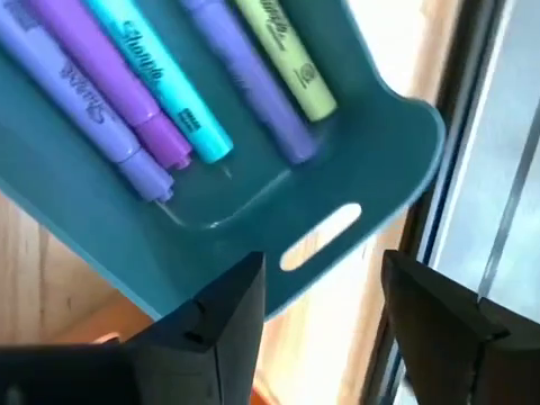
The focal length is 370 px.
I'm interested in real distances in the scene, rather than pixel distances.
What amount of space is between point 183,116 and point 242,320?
12.6cm

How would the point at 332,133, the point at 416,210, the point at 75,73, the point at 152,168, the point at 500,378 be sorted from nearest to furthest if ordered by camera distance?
the point at 500,378, the point at 75,73, the point at 152,168, the point at 332,133, the point at 416,210

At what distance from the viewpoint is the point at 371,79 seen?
17.2cm

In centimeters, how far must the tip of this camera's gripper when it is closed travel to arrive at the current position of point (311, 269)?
5.2

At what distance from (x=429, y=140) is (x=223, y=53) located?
0.350ft

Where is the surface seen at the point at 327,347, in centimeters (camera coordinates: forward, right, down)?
(27.9, 4.5, 11.2)

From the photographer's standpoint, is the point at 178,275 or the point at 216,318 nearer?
the point at 216,318

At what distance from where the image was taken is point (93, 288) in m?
0.209

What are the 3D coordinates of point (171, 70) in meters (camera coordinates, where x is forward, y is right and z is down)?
(0.171, -0.045, -0.061)

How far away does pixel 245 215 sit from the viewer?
0.697 feet

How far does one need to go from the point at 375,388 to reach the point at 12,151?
0.298 metres

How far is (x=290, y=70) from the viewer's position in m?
0.189

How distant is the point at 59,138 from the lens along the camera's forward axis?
15.8 cm

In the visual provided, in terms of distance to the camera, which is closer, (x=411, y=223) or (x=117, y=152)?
(x=117, y=152)

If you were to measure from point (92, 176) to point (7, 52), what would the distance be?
0.060 meters

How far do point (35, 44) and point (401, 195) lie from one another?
16.6 centimetres

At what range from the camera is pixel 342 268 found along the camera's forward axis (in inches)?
10.26

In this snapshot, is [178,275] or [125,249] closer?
[125,249]

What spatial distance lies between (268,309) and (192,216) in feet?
0.251

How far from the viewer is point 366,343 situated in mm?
291

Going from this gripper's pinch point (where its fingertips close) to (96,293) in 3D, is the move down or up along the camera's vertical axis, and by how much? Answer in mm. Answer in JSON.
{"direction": "down", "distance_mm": 32}

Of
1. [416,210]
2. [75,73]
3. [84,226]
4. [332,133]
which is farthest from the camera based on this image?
[416,210]

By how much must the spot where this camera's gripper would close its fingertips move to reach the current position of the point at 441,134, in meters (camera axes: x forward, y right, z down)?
(0.047, 0.058, -0.049)

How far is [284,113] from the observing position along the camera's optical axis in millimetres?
197

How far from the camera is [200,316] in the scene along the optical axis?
6.8 cm

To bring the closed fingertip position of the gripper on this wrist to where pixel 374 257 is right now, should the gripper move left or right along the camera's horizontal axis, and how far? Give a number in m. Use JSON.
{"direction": "right", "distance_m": 0.060}

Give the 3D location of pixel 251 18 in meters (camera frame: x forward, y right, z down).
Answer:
(0.178, -0.009, -0.089)
